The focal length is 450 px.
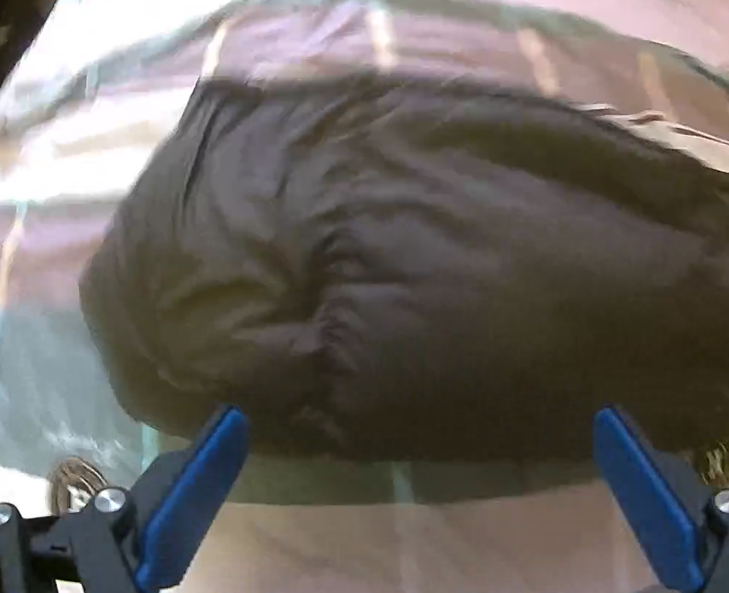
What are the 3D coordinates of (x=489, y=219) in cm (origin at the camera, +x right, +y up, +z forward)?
(7.0, 4.4, 24.5)

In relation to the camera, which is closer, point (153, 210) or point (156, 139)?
point (153, 210)

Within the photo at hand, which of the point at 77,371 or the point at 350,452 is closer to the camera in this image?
the point at 350,452

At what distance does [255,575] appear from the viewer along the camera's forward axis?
30.1 centimetres

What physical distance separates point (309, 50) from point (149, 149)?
20.8 cm

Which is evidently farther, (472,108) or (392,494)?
(392,494)

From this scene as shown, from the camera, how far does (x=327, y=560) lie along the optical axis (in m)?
0.310

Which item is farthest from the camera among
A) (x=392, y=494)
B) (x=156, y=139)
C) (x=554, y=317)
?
(x=156, y=139)

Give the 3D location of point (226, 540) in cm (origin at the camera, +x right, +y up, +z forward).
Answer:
(-11.4, -19.2, 30.7)

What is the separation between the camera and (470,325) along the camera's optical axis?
235 millimetres

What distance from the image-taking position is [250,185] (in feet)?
0.842

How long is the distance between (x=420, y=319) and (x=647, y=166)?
21.1cm

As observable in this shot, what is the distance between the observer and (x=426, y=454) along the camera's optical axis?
0.266m

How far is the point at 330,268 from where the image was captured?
0.807 ft

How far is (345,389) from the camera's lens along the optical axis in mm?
237

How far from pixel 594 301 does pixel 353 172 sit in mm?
161

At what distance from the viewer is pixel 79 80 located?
16.96 inches

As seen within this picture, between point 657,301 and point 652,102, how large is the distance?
427mm

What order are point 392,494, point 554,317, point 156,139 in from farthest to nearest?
point 156,139, point 392,494, point 554,317

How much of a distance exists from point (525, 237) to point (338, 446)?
162 mm

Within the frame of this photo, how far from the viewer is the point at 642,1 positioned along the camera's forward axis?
589 mm

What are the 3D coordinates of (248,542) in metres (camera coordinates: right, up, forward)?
(-0.096, -0.192, 0.309)

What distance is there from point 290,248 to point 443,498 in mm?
232
